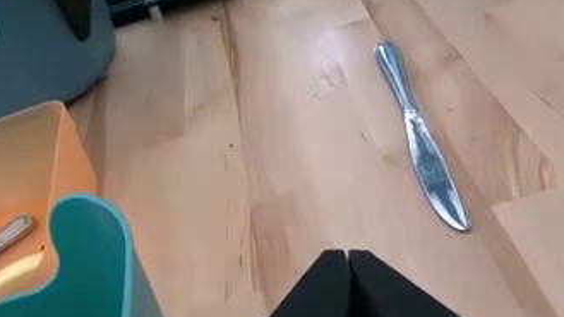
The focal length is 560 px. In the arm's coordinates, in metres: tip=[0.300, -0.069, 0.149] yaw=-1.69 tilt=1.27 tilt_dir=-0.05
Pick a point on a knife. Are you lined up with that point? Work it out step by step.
Knife: pixel (432, 172)
Spot straight below the gripper: below the picture
Error right in the picture ≈ 0.044 m
Error up in the picture ≈ 0.212 m
Picture right, in the arm's axes = (cos(yaw), sin(yaw)) = (cos(-1.69), sin(-1.69)) = (-0.119, -0.993)
Picture up, in the arm's axes = (-sin(yaw), cos(yaw)) = (0.993, -0.119)
Move = error right · picture right + error up · picture up = 0.044 · (-0.119, -0.993) + 0.212 · (0.993, -0.119) = (0.205, -0.069) m
Target = tip + move = (0.300, -0.069) + (0.205, -0.069) = (0.505, -0.138) m
Length of the move = √(0.205² + (-0.069)²) = 0.216 m
Lined up (within 0.02 m)? 0.216 ≥ 0.02, so no
